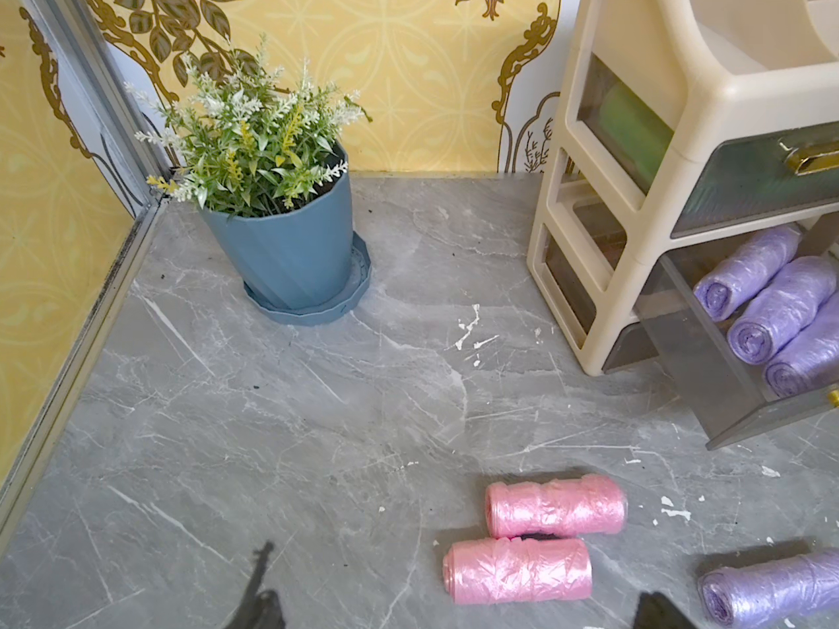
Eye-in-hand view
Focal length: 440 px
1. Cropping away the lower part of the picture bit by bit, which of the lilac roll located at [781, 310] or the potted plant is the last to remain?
the potted plant
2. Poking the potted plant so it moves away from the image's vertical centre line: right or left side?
right
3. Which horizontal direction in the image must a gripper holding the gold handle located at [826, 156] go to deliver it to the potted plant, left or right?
left
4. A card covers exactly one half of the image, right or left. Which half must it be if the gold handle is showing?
left
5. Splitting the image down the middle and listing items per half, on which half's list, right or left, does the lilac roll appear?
right
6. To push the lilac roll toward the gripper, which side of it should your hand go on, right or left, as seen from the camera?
right
